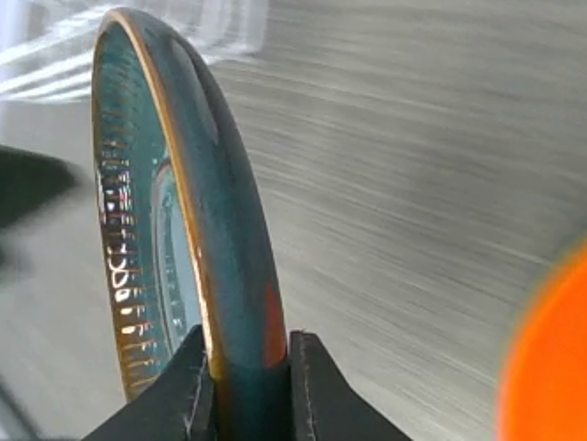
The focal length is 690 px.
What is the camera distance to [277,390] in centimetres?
10.6

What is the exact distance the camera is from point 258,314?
0.105 m

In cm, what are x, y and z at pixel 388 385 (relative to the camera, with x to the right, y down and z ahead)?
(4.5, 7.8, 32.2)

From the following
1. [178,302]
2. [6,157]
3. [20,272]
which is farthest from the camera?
[20,272]

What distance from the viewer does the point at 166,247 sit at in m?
0.203

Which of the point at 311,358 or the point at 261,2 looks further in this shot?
the point at 261,2

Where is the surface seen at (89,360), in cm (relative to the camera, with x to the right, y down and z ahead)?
(-15.8, 10.8, 52.3)

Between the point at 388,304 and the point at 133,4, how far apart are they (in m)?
0.344

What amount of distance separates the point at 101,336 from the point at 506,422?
34.6 cm

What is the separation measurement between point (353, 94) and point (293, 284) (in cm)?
10.6

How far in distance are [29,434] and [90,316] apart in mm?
140

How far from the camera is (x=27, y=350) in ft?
1.989

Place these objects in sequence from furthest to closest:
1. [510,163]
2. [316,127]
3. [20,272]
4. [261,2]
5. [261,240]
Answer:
[20,272] > [261,2] > [316,127] > [510,163] > [261,240]

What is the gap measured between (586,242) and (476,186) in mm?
55

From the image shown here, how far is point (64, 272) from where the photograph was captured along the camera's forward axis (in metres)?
0.571

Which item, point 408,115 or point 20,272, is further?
point 20,272

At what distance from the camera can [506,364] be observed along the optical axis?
0.281m

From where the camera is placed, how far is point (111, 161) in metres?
0.214

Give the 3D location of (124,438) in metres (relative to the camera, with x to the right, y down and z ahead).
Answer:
(-0.021, 0.027, 0.084)

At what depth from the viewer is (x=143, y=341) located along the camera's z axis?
21.5cm

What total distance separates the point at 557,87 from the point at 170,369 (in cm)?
22.6

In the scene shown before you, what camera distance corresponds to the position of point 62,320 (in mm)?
563
